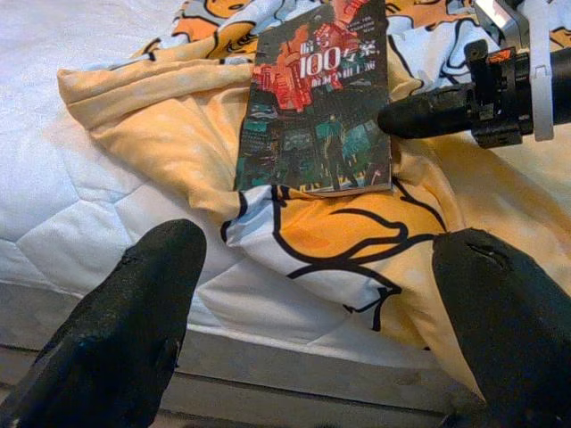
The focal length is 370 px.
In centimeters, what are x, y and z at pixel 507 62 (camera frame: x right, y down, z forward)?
(12.9, -9.2, 21.6)

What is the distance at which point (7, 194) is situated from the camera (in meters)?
0.357

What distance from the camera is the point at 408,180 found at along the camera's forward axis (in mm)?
301

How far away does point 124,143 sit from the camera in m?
0.337

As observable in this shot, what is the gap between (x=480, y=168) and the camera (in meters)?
0.306

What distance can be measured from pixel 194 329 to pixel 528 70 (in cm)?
35.2

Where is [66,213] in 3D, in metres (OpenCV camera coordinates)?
(-0.219, -0.003, 0.351)

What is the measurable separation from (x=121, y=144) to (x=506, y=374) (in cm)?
34.9

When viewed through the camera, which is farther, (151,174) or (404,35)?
(404,35)

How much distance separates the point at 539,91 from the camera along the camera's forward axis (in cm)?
20.4

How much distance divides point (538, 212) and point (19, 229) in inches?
18.69

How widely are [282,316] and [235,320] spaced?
5.1 cm

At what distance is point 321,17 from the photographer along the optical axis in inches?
13.95

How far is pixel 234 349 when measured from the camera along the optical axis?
15.84 inches

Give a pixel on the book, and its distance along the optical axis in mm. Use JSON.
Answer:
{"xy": [320, 117], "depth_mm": 328}

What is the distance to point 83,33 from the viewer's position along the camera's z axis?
1.803 feet

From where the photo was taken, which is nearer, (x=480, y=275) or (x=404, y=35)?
(x=480, y=275)

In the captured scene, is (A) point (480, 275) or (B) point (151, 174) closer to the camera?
(A) point (480, 275)
